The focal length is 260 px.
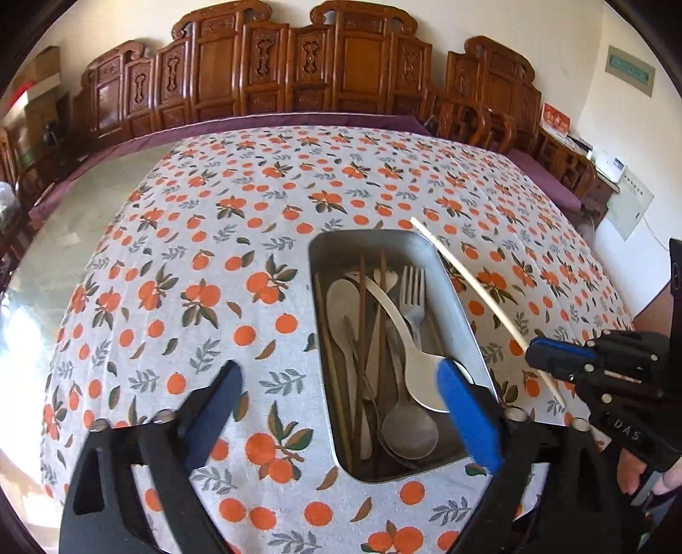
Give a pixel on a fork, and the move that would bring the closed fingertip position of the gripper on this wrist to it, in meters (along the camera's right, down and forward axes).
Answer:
[412, 294], offset (0.074, -0.030, 0.133)

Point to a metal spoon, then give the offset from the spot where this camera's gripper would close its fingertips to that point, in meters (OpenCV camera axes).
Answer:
[408,430], offset (0.052, 0.072, 0.044)

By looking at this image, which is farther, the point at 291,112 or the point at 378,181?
the point at 291,112

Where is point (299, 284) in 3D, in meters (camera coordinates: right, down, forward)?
(-0.043, -0.006, 0.270)

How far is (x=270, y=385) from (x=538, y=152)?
184.2 centimetres

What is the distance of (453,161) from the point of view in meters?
0.53

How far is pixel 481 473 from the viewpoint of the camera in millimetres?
163

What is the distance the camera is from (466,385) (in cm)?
9.1

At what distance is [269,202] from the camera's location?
35.5 cm

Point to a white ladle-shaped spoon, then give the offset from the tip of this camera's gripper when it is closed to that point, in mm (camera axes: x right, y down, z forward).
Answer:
[408,348], offset (58, 15, 83)

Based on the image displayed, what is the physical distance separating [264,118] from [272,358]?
1125 mm

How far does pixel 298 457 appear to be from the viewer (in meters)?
0.17

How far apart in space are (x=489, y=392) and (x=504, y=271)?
0.29 metres

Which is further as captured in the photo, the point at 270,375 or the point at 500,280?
the point at 500,280

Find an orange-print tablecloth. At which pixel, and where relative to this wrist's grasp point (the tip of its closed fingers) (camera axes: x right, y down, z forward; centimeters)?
(204, 265), offset (-15.8, -6.4, 14.4)

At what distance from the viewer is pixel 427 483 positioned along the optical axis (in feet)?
0.53

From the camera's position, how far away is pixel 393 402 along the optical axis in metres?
0.20

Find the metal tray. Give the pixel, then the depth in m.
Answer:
(463, 323), 0.199 m

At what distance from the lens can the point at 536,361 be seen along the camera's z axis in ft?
0.45

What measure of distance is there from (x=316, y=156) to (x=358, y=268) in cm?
31.0

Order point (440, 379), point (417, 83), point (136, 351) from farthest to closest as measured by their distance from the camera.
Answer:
point (417, 83), point (136, 351), point (440, 379)

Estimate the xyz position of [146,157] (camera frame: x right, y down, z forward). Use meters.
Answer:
(-0.503, -0.343, 0.474)
